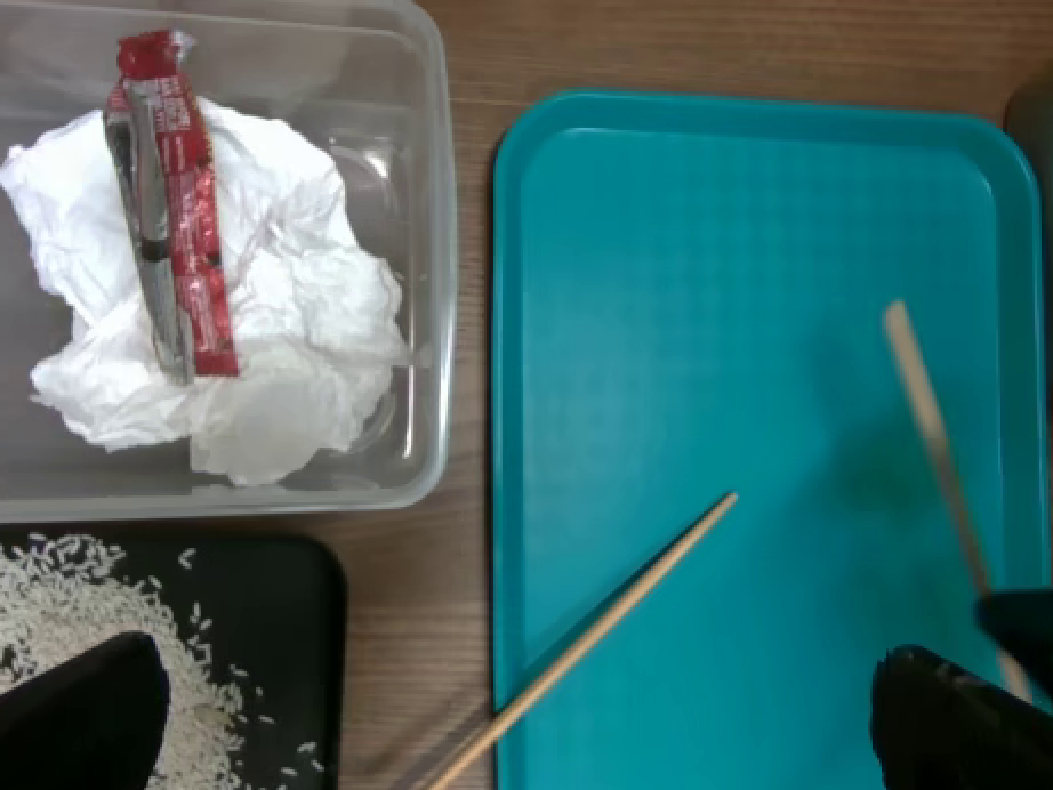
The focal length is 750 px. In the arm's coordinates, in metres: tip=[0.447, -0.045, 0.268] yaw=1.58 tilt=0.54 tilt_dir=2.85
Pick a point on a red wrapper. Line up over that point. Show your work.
Red wrapper: at (151, 87)
Spot straight below the gripper: (423, 512)
Error right in the picture ≈ -0.098 m
Error up in the picture ≈ 0.151 m
Picture right, in the arm's axes = (cos(yaw), sin(yaw)) = (cos(1.58), sin(1.58)) = (-0.009, 1.000)
Picture up, in the arm's axes = (-sin(yaw), cos(yaw)) = (-1.000, -0.009)
Move = error right · picture right + error up · picture up = -0.098 · (-0.009, 1.000) + 0.151 · (-1.000, -0.009) = (-0.150, -0.099) m
Target = tip + move = (0.447, -0.045) + (-0.150, -0.099) = (0.297, -0.144) m
Length of the move = √((-0.150)² + (-0.099)²) = 0.180 m
Lined up already (within 0.02 m)? 0.180 ≥ 0.02, so no
